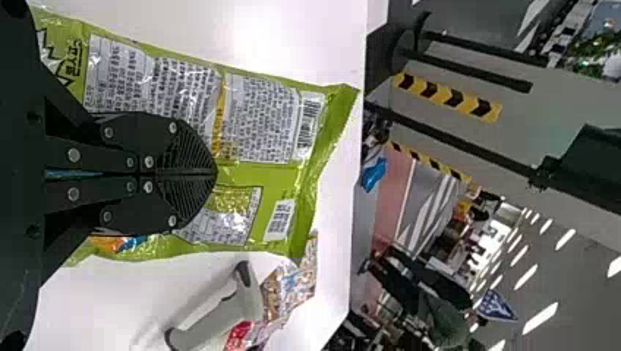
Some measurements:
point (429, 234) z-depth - 8.90 m
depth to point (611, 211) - 1.21 m
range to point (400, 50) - 2.26 m
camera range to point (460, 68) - 2.05 m
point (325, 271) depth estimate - 1.06 m
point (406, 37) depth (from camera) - 2.24 m
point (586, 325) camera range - 4.99 m
